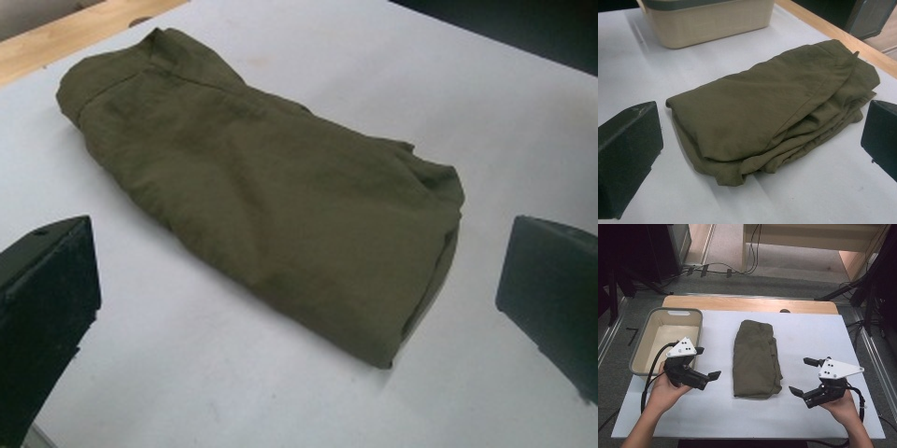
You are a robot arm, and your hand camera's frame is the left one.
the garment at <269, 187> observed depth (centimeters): 26.8
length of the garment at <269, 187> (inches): 11.8
